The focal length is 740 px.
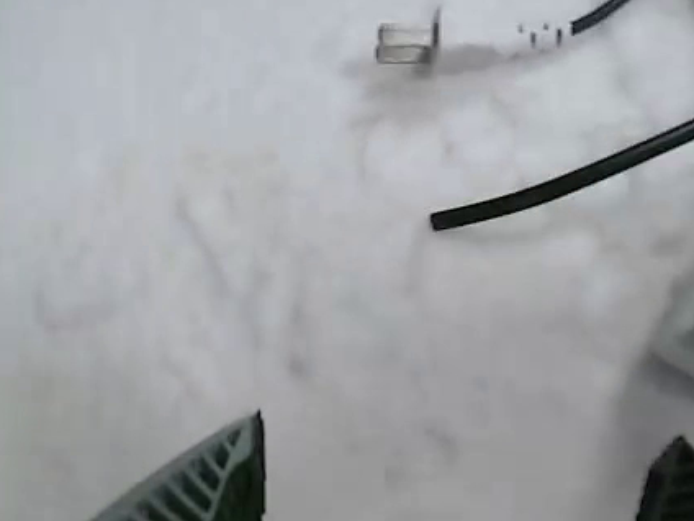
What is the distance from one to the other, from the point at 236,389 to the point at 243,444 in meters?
0.07

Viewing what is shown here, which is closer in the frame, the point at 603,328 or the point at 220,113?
the point at 603,328

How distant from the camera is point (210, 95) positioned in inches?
8.33

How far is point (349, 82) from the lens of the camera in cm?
20.4

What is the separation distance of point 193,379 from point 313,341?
0.108 feet

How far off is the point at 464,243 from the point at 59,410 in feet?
0.38

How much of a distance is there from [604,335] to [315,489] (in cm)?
7.6

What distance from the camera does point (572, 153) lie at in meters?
0.19

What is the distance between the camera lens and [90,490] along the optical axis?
186 mm

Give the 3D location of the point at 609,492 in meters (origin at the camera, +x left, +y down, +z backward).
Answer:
(-0.057, 0.051, -0.166)

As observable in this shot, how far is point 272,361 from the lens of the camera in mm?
187

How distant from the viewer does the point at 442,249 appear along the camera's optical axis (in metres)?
0.19

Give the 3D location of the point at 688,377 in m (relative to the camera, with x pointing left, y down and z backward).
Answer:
(-0.075, 0.026, -0.169)

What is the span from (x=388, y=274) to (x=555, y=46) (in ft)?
0.23

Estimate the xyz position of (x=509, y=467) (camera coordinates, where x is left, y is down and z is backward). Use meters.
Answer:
(-0.037, 0.047, -0.171)

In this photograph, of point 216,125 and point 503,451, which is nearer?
point 503,451

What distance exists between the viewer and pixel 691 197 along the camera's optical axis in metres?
0.18

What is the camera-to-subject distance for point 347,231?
193mm

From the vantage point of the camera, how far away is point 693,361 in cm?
16.6

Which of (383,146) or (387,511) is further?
(383,146)

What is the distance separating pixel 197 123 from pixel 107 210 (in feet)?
0.12
